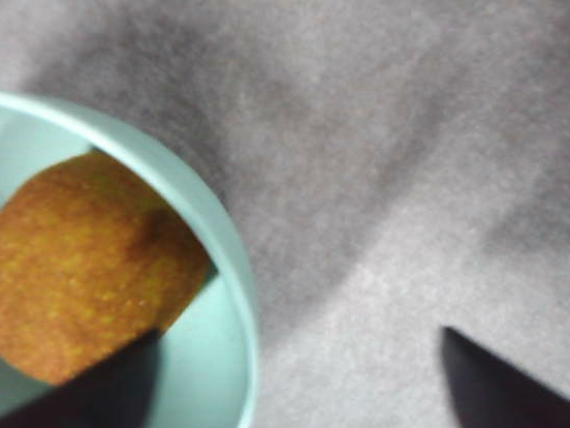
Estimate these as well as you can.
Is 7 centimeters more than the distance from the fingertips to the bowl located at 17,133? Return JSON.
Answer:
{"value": false}
